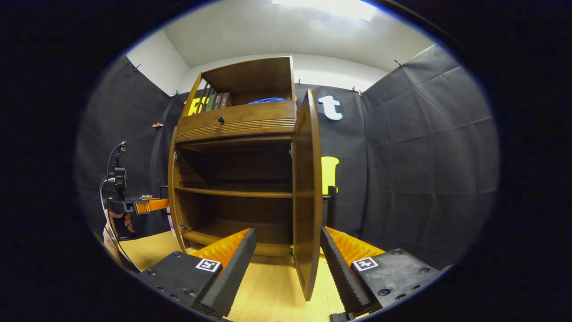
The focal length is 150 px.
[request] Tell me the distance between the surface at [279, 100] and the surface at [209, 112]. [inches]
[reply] approx. 12.5 in
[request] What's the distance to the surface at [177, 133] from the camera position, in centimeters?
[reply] approx. 51.4 cm
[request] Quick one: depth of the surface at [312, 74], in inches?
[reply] approx. 50.5 in
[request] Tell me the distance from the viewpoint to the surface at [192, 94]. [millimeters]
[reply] approx. 599 mm
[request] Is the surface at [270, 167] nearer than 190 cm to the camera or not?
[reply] yes
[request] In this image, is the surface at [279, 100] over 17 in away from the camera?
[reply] yes
